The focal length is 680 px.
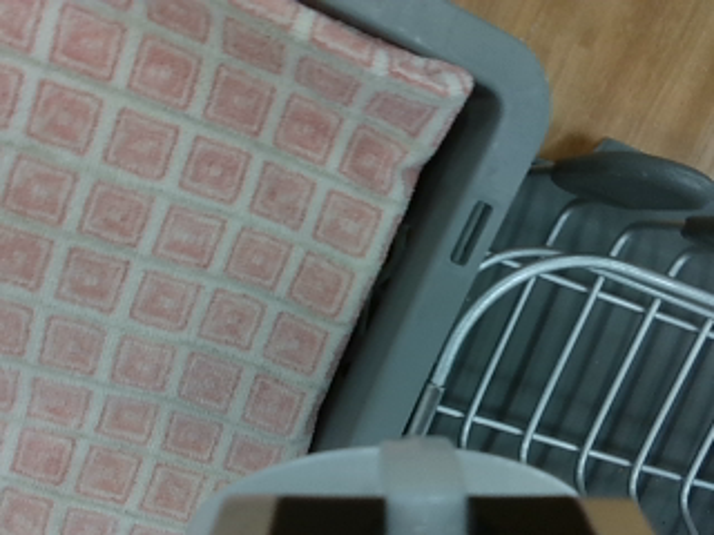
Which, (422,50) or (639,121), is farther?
(639,121)

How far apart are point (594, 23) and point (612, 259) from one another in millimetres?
155

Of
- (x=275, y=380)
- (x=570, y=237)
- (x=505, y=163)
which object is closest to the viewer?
(x=505, y=163)

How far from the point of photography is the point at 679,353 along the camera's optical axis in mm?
344

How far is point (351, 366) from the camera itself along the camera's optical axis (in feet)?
0.784

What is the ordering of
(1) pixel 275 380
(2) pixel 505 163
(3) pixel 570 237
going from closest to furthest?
(2) pixel 505 163, (1) pixel 275 380, (3) pixel 570 237

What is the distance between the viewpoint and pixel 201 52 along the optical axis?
0.651ft

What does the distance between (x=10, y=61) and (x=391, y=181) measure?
11.4 centimetres

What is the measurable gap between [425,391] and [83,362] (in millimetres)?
110

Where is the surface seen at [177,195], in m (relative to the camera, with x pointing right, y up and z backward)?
(-0.059, 0.022, -0.210)

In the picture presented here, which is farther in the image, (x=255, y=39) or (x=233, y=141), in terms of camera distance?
(x=233, y=141)

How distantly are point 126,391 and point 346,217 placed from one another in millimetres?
93

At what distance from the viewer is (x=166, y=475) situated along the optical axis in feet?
0.771

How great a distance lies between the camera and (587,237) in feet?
1.058

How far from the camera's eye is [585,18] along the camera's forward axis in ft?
1.054

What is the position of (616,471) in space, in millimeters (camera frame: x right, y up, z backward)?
(127, -105, -351)

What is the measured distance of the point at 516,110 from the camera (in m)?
0.202

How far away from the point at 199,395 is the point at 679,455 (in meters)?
0.259

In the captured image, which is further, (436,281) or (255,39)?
(436,281)

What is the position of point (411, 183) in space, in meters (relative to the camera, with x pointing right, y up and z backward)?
(0.014, 0.026, -0.216)

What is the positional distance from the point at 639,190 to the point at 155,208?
0.149 meters

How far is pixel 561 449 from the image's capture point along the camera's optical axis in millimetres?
340

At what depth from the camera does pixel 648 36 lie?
12.94 inches
